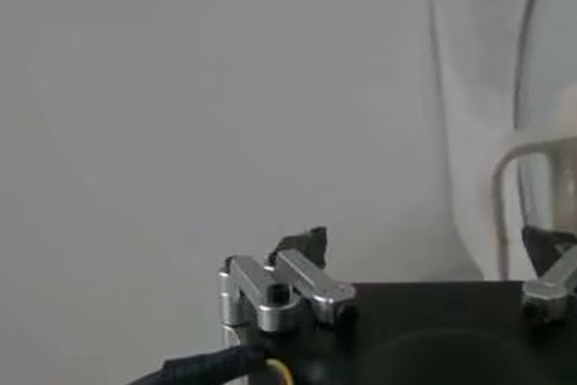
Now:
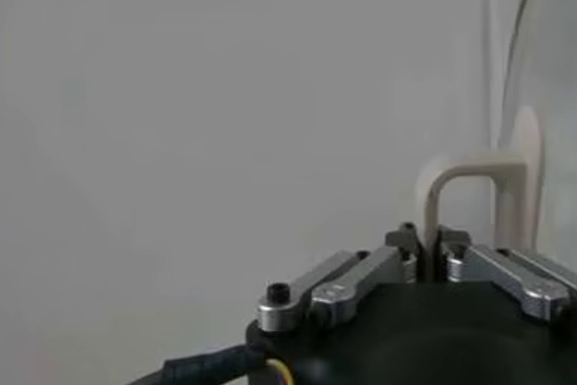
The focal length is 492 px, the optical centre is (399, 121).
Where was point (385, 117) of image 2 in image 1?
[341, 130]
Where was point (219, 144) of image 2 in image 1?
[177, 169]
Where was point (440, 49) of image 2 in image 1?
[390, 60]
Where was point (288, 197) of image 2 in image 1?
[251, 217]
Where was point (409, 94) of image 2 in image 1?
[363, 106]
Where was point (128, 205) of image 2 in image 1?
[87, 239]
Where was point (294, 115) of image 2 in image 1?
[250, 135]
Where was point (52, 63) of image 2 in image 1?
out of view
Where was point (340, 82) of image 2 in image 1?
[294, 99]
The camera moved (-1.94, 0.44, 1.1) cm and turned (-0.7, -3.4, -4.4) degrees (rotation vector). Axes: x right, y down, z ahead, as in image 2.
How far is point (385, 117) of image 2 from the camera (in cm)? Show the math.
Match in image 1: (341, 130)
Lens distortion: small
With the camera's turn undone = (341, 130) rotated by (0.7, 3.4, 4.4) degrees = (370, 121)
Parallax in x = 370 - 385 = -15 px
Pixels from centre = 370 - 399 = -29 px
Depth = (focal length * move right - pixels from centre * move ahead) / parallax = (492 * (-1.94) - (-29) * 1.1) / (-15) = (-954.48 - (-31.9)) / (-15) = -922.58 / (-15) = 61.5 cm
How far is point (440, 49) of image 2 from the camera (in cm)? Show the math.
Match in image 1: (390, 60)
Lens distortion: small
With the camera's turn undone = (390, 60) rotated by (0.7, 3.4, 4.4) degrees = (424, 54)
Parallax in x = 424 - 440 = -16 px
Pixels from centre = 424 - 399 = 25 px
Depth = (focal length * move right - pixels from centre * move ahead) / parallax = (492 * (-1.94) - 25 * 1.1) / (-16) = (-954.48 - 27.5) / (-16) = -981.98 / (-16) = 61.4 cm
